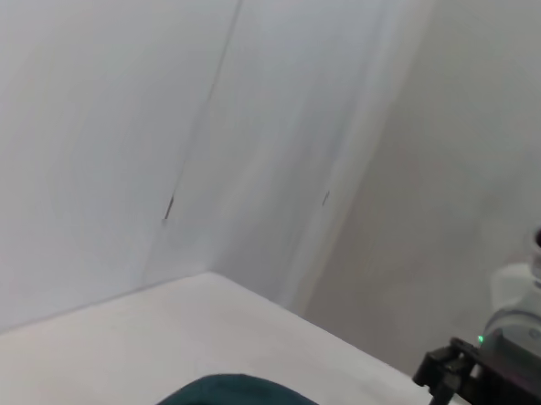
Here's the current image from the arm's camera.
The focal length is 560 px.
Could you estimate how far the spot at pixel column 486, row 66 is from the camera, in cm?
The spot at pixel column 486, row 66 sits about 150.9 centimetres away.
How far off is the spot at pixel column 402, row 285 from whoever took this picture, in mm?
1559 millimetres, roughly.
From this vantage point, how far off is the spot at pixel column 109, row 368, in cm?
The spot at pixel column 109, row 368 sits about 58.4 centimetres away.
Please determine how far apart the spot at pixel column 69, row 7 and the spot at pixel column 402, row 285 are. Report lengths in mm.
The distance is about 1295 millimetres.
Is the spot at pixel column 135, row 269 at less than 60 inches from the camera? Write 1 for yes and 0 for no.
1
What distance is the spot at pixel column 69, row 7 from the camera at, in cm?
Close to 44.1 centimetres.
